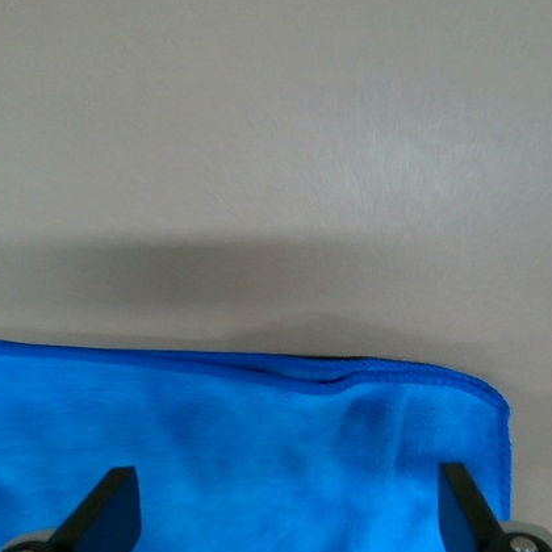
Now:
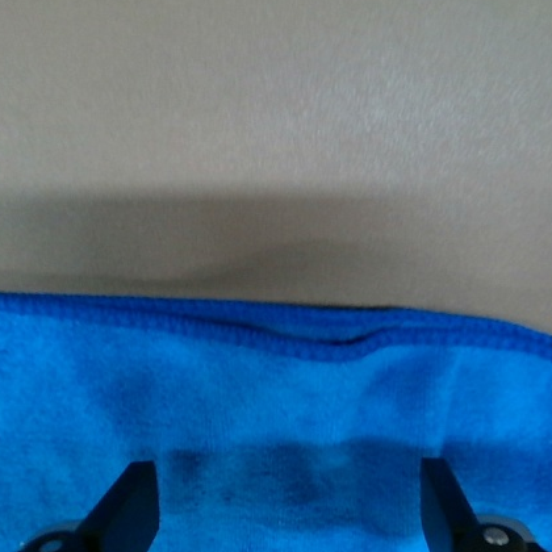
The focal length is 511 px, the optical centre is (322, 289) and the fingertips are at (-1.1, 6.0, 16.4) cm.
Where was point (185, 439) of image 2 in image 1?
[222, 449]
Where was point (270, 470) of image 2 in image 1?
[279, 471]
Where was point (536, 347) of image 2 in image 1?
[459, 384]
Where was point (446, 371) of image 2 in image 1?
[399, 400]
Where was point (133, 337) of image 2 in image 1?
[186, 378]
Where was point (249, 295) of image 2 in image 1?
[266, 349]
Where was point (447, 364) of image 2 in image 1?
[399, 396]
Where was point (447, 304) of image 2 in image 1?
[399, 354]
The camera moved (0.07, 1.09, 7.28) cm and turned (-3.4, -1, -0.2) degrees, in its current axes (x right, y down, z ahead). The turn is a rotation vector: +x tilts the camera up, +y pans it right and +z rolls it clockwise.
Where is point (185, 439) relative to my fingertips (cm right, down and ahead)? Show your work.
Same point in image 1: (222, 449)
Lens distortion: small
With the camera's turn undone = (222, 449) rotated by (3.4, 1, 0.2) degrees = (232, 415)
Disparity in x = 232 - 185 = 47 px
Pixels from centre = 232 - 322 = -90 px
Depth = (focal length × move right - pixels from centre × move ahead) / disparity = (511 × 0.07 - (-90) × 7.28) / 47 = (35.77 - (-655.2)) / 47 = 690.97 / 47 = 14.7 cm
Right of the camera = (x - centre x) × depth / focal length = (185 - 322) × 14.7 / 511 = -3.9 cm
Down from the camera = (y - centre y) × depth / focal length = (439 - 289) × 14.7 / 511 = 4.3 cm
From the fingertips = (right, down, depth) - fingertips = (-3.9, 4.3, 14.7) - (-1.1, 6.0, 16.4) = (-2.8, -1.7, -1.7) cm
Would the fingertips close on that exact spot? no
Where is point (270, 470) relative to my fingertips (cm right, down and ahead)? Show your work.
Same point in image 1: (279, 471)
Lens distortion: small
With the camera's turn undone = (279, 471) rotated by (3.4, 1, 0.2) degrees = (288, 437)
Disparity in y = 437 - 470 = -33 px
Pixels from centre = 437 - 289 = 148 px
Depth = (focal length × move down - pixels from centre × move ahead) / disparity = (511 × 1.09 - 148 × 7.28) / (-33) = (556.99 - 1077.44) / (-33) = -520.45 / (-33) = 15.8 cm
Right of the camera = (x - centre x) × depth / focal length = (270 - 322) × 15.8 / 511 = -1.6 cm
Down from the camera = (y - centre y) × depth / focal length = (470 - 289) × 15.8 / 511 = 5.6 cm
From the fingertips = (right, down, depth) - fingertips = (-1.6, 5.6, 15.8) - (-1.1, 6.0, 16.4) = (-0.5, -0.4, -0.6) cm
Would the fingertips close on that exact spot? yes
